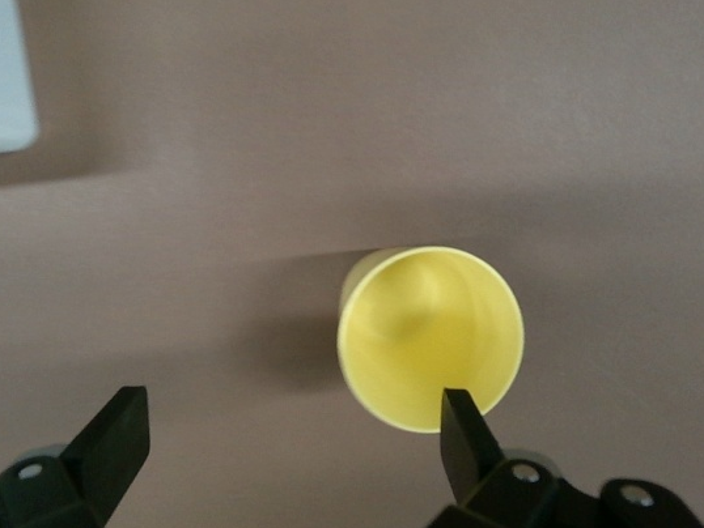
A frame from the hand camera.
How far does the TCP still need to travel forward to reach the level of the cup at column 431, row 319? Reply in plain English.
The gripper's remaining advance to be level with the cup at column 431, row 319 is 11.5 cm.
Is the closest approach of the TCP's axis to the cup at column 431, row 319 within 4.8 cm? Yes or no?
No
